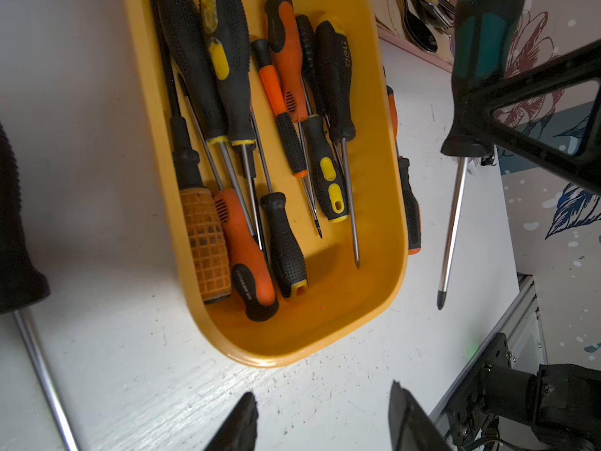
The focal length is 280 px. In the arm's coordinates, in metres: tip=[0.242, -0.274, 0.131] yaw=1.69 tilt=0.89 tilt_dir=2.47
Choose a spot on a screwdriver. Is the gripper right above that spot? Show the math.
Screwdriver: pixel (486, 18)
Going straight down, the gripper lands at: (255, 366)
Offset right in the image ≈ 0.074 m
Offset up in the image ≈ 0.153 m
Image right, in the arm's axes = (cos(yaw), sin(yaw)) = (cos(1.69), sin(1.69)) = (-0.119, 0.993)
Image up, in the arm's axes = (-sin(yaw), cos(yaw)) = (-0.993, -0.119)
Move = offset right × image right + offset up × image up = 0.074 × (-0.119, 0.993) + 0.153 × (-0.993, -0.119) = (-0.161, 0.055) m
Goal = tip + move = (0.242, -0.274) + (-0.161, 0.055) = (0.081, -0.219) m
Distance to move = √((-0.161)² + 0.055²) = 0.170 m
Lined up (within 0.02 m)? 0.170 ≥ 0.02, so no
